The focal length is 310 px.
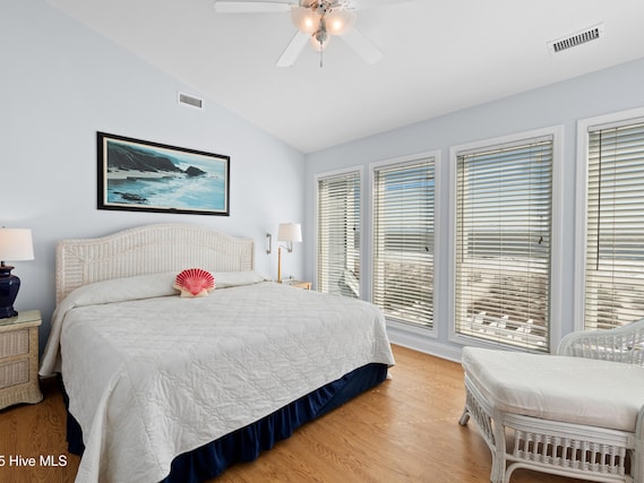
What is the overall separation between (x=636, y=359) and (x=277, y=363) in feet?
7.22

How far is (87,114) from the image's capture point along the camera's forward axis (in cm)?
294

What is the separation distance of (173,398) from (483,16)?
2965 millimetres

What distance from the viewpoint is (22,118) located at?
2635 mm

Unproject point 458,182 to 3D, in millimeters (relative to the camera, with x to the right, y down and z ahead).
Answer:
(1416, -609, 3175)

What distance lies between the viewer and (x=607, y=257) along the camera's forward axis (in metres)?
2.38

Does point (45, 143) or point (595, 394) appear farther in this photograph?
point (45, 143)

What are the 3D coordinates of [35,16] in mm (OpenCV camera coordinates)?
(-2477, -1950, 2706)

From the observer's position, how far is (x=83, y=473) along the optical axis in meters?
1.22

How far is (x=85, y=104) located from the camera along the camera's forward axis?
292 cm

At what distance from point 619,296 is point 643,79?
63.2 inches

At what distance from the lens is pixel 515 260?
282cm

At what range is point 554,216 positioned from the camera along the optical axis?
2.56 meters

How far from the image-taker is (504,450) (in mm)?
1536

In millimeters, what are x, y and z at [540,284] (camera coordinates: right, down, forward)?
(1914, 376, 2682)

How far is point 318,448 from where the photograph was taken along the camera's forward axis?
185 centimetres

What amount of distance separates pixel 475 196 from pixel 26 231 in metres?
3.86

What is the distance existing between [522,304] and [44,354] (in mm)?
4016

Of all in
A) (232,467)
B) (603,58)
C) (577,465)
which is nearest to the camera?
(577,465)

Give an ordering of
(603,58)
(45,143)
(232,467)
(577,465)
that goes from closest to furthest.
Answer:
(577,465) < (232,467) < (603,58) < (45,143)

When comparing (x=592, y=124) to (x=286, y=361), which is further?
(x=592, y=124)

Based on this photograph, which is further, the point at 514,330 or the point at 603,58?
the point at 514,330

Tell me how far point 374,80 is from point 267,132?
1.93 metres
